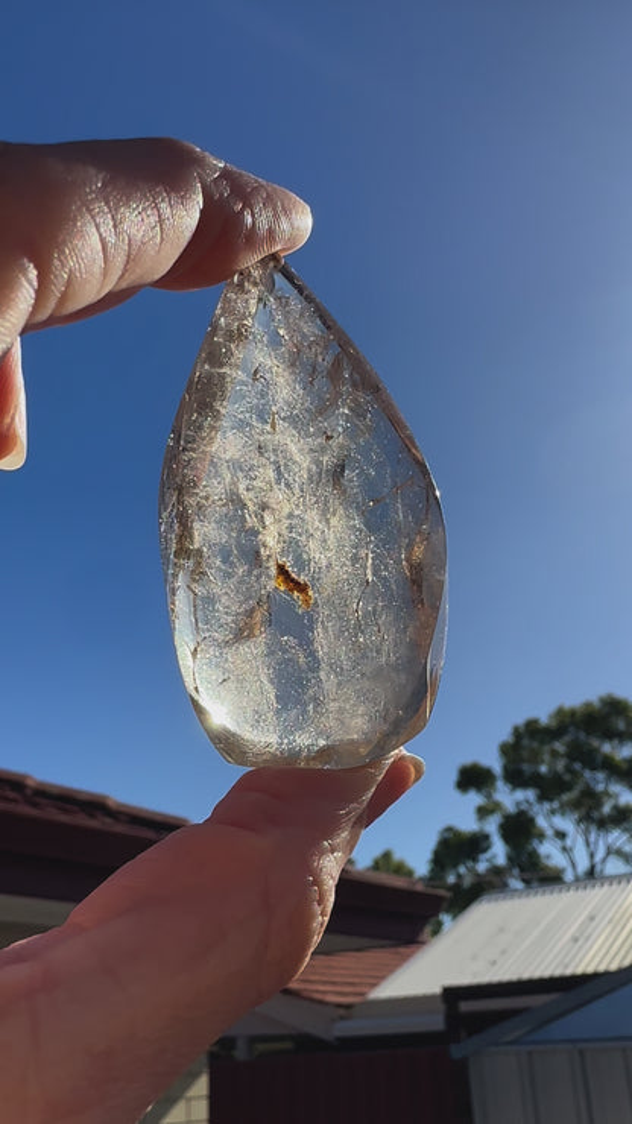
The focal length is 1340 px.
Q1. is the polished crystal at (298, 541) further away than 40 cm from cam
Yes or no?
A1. no

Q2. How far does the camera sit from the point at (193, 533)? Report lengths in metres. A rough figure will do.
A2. 0.18 m

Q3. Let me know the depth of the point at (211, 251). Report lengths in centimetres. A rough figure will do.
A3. 17 cm

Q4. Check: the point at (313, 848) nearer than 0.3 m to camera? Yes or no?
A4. yes

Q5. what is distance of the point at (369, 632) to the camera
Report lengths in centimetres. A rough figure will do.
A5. 17 cm

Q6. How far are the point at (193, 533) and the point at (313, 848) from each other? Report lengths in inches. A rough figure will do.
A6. 2 in

